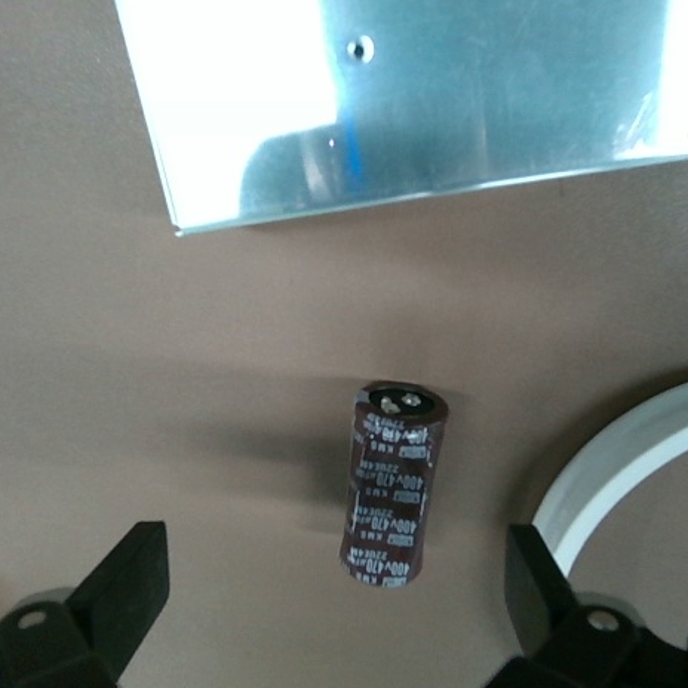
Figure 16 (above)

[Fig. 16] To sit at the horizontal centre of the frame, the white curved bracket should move left.
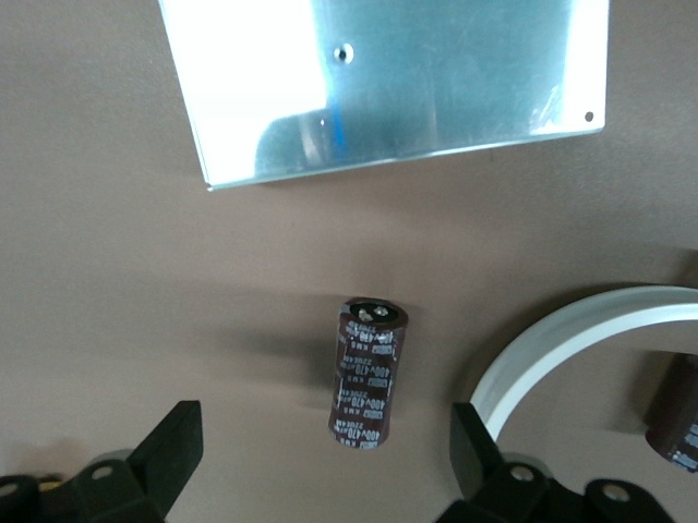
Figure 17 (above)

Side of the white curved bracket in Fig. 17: right.
